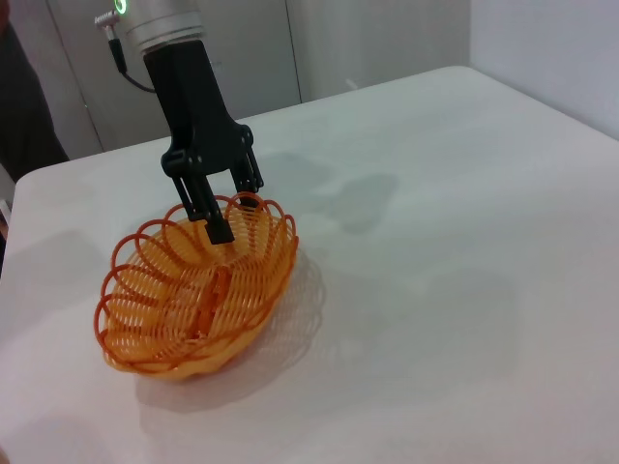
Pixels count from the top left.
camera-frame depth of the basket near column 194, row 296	43.5 centimetres
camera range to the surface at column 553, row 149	63.2 centimetres
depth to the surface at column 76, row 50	174.2 centimetres
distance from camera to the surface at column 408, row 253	50.4 centimetres
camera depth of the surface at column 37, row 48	171.9 centimetres
